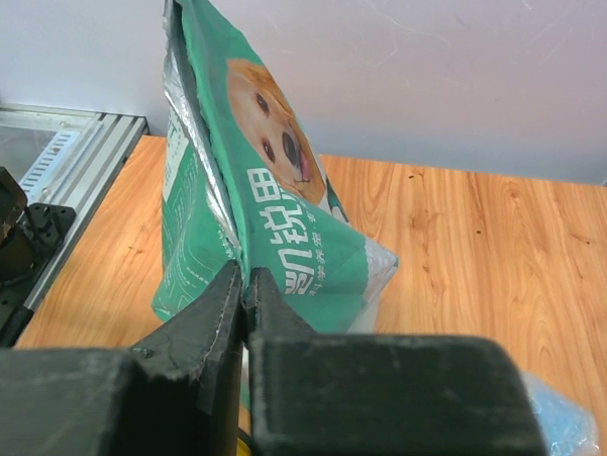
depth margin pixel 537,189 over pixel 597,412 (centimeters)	17.8
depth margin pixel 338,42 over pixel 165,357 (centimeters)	48.1
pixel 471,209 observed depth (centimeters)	58.5
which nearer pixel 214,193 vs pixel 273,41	pixel 214,193
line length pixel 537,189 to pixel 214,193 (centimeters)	56.6
